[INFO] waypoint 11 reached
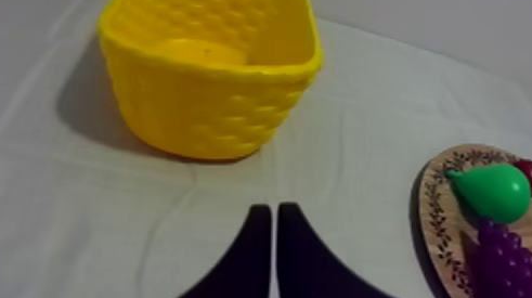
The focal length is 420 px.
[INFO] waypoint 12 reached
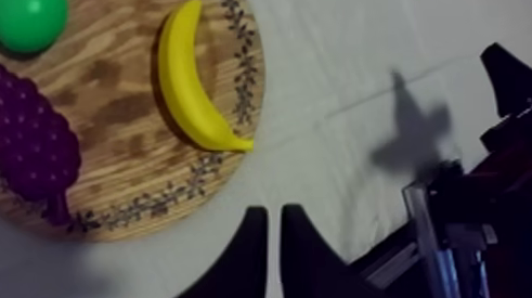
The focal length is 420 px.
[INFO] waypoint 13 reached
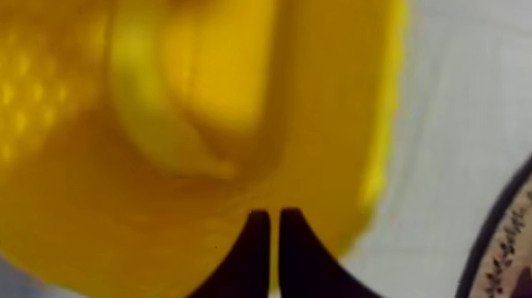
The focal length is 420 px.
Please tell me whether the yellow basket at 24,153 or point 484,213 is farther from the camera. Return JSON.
{"value": "point 484,213"}

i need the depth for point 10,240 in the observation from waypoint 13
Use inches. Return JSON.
{"value_in": 6.5}

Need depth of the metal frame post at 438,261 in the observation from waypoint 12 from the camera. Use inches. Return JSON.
{"value_in": 19.8}

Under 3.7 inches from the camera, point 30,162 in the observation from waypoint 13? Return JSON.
{"value": false}

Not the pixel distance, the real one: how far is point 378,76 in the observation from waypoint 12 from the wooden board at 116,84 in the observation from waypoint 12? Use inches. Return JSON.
{"value_in": 12.6}

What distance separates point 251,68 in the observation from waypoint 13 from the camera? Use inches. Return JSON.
{"value_in": 10.4}

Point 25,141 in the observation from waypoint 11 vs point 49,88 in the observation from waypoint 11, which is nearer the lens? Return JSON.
{"value": "point 25,141 in the observation from waypoint 11"}

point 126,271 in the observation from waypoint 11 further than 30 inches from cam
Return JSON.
{"value": false}

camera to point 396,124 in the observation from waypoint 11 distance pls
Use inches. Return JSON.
{"value_in": 20.7}

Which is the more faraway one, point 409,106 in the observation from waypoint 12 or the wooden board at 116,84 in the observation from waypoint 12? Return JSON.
{"value": "point 409,106 in the observation from waypoint 12"}

